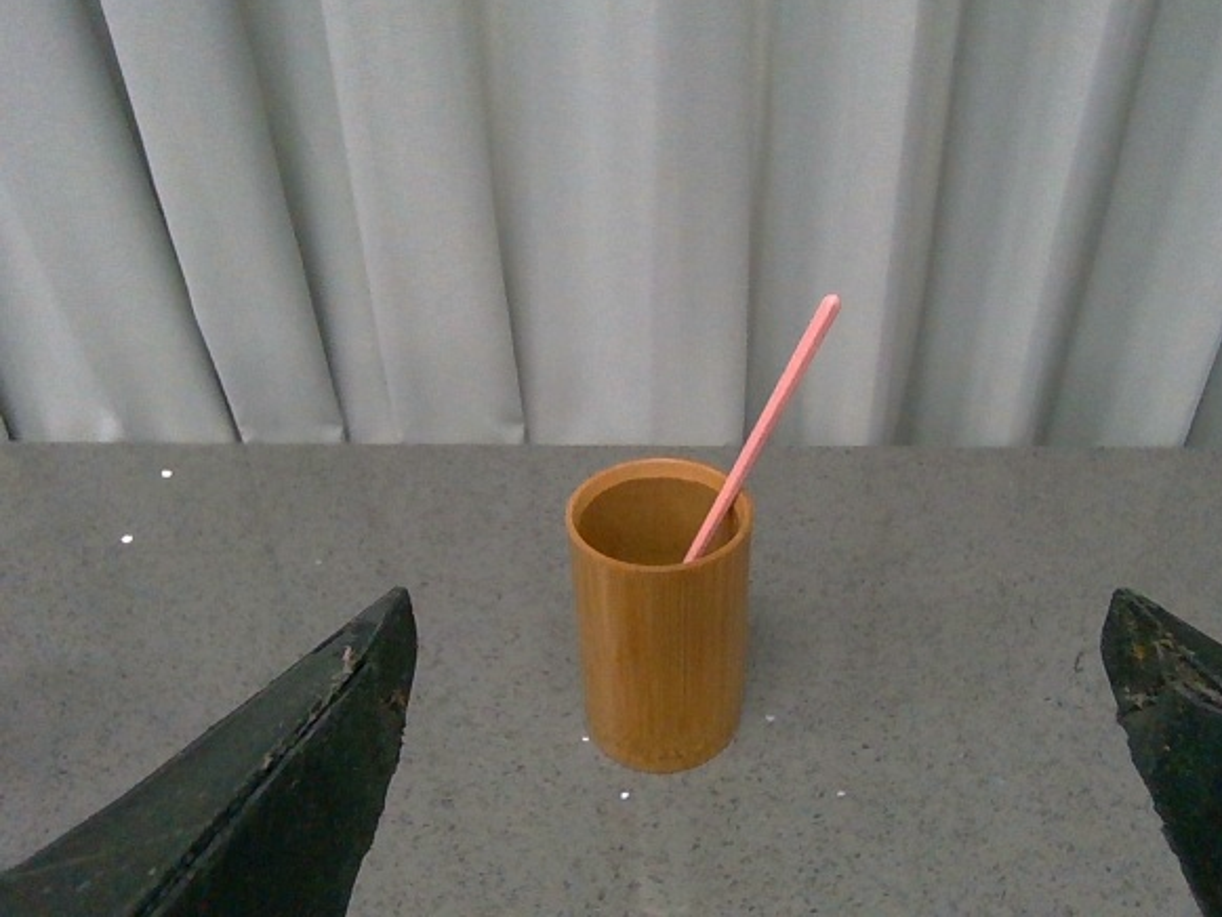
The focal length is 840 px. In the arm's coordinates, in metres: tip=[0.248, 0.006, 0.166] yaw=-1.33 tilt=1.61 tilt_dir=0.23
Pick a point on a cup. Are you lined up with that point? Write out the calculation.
Cup: pixel (661, 617)
Where the gripper would land if lowered vertically: below the picture
Offset right in the picture ≈ -0.018 m
Offset up in the picture ≈ 0.193 m
Picture right, in the arm's axes = (cos(yaw), sin(yaw)) = (cos(-1.33), sin(-1.33)) = (0.238, -0.971)
Picture up, in the arm's axes = (-sin(yaw), cos(yaw)) = (0.971, 0.238)
Move = offset right × picture right + offset up × picture up = -0.018 × (0.238, -0.971) + 0.193 × (0.971, 0.238) = (0.183, 0.063) m
New position = tip + move = (0.248, 0.006) + (0.183, 0.063) = (0.431, 0.069) m
Length of the move = √(0.183² + 0.063²) = 0.194 m
Lined up (within 0.02 m)? 0.194 ≥ 0.02, so no
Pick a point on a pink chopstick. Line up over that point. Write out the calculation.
Pink chopstick: pixel (825, 316)
Where the gripper would land if lowered vertically: below the picture
Offset right in the picture ≈ 0.056 m
Offset up in the picture ≈ 0.260 m
Picture right, in the arm's axes = (cos(yaw), sin(yaw)) = (cos(-1.33), sin(-1.33)) = (0.238, -0.971)
Picture up, in the arm's axes = (-sin(yaw), cos(yaw)) = (0.971, 0.238)
Move = offset right × picture right + offset up × picture up = 0.056 × (0.238, -0.971) + 0.260 × (0.971, 0.238) = (0.266, 0.008) m
New position = tip + move = (0.248, 0.006) + (0.266, 0.008) = (0.514, 0.014) m
Length of the move = √(0.266² + 0.008²) = 0.266 m
Lined up to begin with (within 0.02 m)? 0.266 ≥ 0.02, so no
